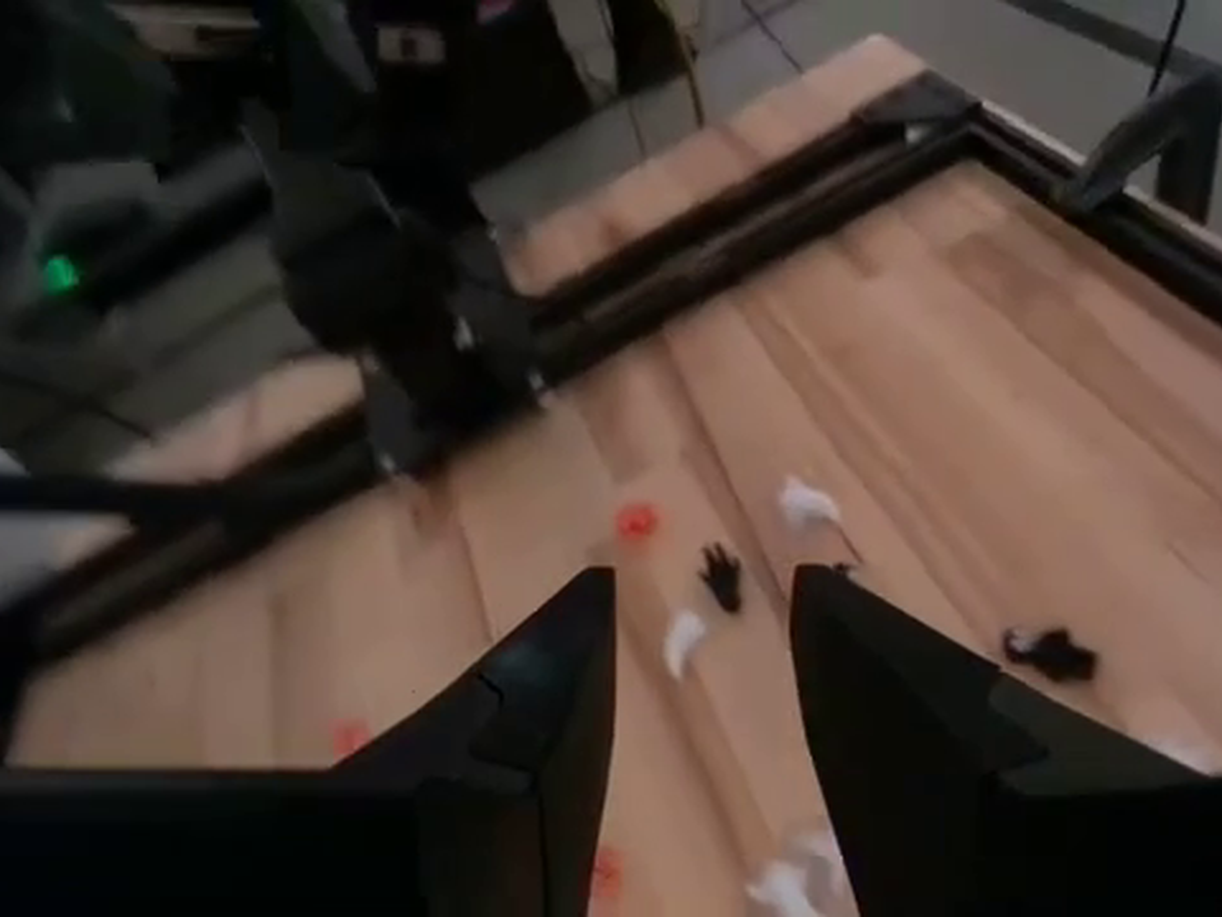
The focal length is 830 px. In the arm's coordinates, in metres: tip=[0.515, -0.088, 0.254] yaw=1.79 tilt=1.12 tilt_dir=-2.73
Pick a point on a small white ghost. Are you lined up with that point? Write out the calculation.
Small white ghost: pixel (808, 505)
Spot straight below the gripper: below the picture
Error right in the picture ≈ -0.008 m
Error up in the picture ≈ 0.200 m
Picture right, in the arm's axes = (cos(yaw), sin(yaw)) = (cos(1.79), sin(1.79)) = (-0.217, 0.976)
Picture up, in the arm's axes = (-sin(yaw), cos(yaw)) = (-0.976, -0.217)
Move = error right × picture right + error up × picture up = -0.008 × (-0.217, 0.976) + 0.200 × (-0.976, -0.217) = (-0.193, -0.051) m
New position = tip + move = (0.515, -0.088) + (-0.193, -0.051) = (0.322, -0.139) m
Distance to move = √((-0.193)² + (-0.051)²) = 0.200 m
Lined up (within 0.02 m)? 0.200 ≥ 0.02, so no
